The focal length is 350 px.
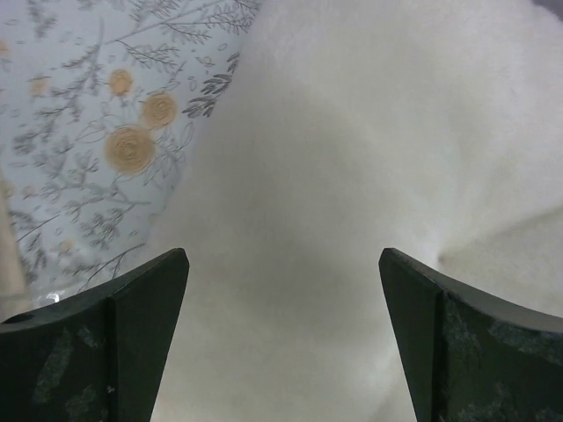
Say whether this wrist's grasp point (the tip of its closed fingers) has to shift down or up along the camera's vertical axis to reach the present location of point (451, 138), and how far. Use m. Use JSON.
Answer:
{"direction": "up", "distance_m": 0.059}

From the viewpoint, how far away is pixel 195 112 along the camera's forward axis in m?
0.28

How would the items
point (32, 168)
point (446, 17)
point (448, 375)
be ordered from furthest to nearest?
point (32, 168) → point (446, 17) → point (448, 375)

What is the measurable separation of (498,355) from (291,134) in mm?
128

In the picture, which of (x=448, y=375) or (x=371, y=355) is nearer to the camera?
(x=448, y=375)

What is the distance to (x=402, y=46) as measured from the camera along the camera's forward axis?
6.59 inches

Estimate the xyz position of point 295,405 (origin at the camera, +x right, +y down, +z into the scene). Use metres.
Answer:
(0.005, 0.099, 0.176)

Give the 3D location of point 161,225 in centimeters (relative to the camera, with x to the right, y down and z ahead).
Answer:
(-10.1, 0.9, 28.1)

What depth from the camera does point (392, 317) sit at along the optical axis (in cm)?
13.4

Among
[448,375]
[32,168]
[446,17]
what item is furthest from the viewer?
[32,168]

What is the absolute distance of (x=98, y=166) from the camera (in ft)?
0.92

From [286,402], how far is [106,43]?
0.30 meters

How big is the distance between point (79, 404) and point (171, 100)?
0.25m

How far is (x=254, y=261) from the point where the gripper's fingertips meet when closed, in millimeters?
25

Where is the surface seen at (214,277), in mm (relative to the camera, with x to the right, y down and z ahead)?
(-35, 31, 171)

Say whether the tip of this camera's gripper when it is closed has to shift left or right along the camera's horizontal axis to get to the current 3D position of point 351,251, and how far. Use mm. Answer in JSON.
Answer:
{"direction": "right", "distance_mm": 35}

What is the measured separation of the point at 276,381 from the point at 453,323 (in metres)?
0.12

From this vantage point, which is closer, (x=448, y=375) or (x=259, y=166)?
(x=448, y=375)

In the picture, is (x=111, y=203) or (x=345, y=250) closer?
(x=345, y=250)

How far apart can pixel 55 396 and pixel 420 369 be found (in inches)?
3.81

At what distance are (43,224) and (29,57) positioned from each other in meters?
0.14

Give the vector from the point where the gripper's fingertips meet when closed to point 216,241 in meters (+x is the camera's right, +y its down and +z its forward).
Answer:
(-0.032, -0.006, 0.022)

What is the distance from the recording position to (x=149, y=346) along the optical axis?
0.363 ft

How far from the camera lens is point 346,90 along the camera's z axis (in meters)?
0.17

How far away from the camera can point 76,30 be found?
28.0cm

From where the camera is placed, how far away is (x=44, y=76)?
0.28 m

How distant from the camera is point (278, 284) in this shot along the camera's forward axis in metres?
0.17
